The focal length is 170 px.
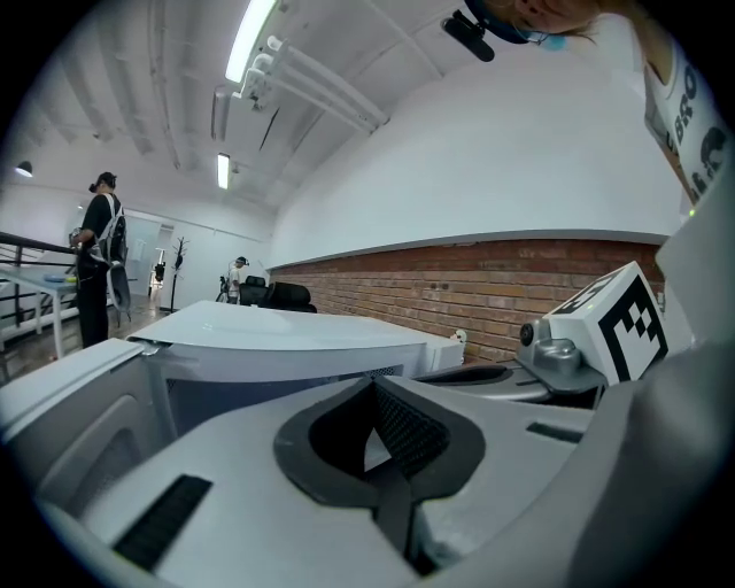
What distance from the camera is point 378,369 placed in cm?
22.6

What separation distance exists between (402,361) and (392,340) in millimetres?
35

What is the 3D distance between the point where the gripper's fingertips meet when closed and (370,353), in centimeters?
10.3

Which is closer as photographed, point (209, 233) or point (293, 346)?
point (293, 346)

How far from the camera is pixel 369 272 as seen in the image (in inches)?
53.11

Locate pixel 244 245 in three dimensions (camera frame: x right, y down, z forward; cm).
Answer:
(-305.3, -113.7, 367.8)

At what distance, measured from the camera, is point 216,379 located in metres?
0.110

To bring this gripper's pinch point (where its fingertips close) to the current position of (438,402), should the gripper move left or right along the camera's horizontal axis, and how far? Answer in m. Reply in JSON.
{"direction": "right", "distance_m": 0.022}

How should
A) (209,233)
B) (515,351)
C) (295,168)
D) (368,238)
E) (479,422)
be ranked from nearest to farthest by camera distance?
1. (479,422)
2. (515,351)
3. (368,238)
4. (295,168)
5. (209,233)

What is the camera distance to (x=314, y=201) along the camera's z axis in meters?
2.182

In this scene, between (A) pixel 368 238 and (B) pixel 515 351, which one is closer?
(B) pixel 515 351

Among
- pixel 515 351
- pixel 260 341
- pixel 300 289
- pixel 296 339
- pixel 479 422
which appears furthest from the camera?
pixel 300 289

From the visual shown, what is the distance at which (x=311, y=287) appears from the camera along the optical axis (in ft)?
6.812

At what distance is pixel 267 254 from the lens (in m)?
4.113

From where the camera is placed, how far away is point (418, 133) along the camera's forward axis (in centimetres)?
99.3

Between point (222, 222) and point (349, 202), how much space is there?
382.1 cm

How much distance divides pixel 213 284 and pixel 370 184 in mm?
4152

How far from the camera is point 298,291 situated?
139.6 centimetres

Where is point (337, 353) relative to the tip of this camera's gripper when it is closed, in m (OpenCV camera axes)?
(-0.042, 0.014, 0.071)

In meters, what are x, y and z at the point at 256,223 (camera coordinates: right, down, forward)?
(-2.846, -1.738, 3.834)

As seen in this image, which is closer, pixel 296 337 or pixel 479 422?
pixel 479 422

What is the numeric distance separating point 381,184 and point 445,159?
1.672 feet

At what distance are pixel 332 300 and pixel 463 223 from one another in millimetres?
1305

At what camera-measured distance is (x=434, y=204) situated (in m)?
0.855

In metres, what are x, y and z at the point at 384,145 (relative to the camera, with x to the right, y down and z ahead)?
(0.140, -1.283, 1.258)

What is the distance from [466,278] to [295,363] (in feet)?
2.894

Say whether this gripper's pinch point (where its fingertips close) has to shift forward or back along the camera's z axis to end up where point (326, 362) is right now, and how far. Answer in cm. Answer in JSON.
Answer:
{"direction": "forward", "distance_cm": 6.4}
